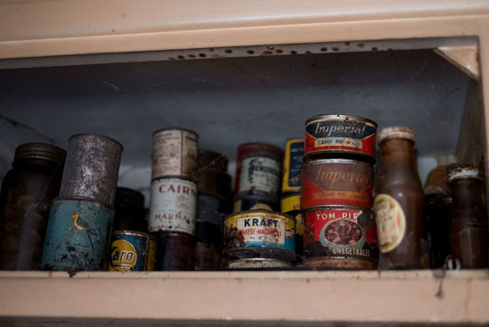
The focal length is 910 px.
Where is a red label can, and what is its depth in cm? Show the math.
Position in the image: (340, 238)
Edge pixels: (304, 232), (376, 242)
Span in the image = √((376 − 304)² + (242 − 232)²) = 73 px
Actual span ≈ 8.5 cm
Distance from the camera = focal length × actual span / span in the image = 910 × 8.5 / 73 = 106.0 cm
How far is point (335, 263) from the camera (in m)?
1.051
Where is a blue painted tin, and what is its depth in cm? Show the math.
Position in the image: (77, 236)
Edge pixels: (60, 269), (94, 202)
Span in the image = √((94 − 60)² + (269 − 202)²) = 75 px
Actual span ≈ 9.2 cm
Distance from the camera = focal length × actual span / span in the image = 910 × 9.2 / 75 = 111.6 cm
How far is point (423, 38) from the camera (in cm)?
104.4
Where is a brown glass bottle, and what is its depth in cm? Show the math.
Position in the image: (398, 200)
Edge pixels: (395, 126), (400, 267)
Span in the image = √((400 − 395)² + (267 − 126)²) = 141 px
Actual span ≈ 15.8 cm
Distance from the camera = focal length × actual span / span in the image = 910 × 15.8 / 141 = 102.0 cm
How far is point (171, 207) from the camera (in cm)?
122.9
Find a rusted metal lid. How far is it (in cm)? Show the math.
Position in the image: (40, 152)
Edge pixels: (15, 151), (65, 154)
Span in the image = √((65 − 15)² + (154 − 151)²) = 50 px
Actual span ≈ 6.8 cm
Distance from the camera = focal length × actual span / span in the image = 910 × 6.8 / 50 = 123.8 cm
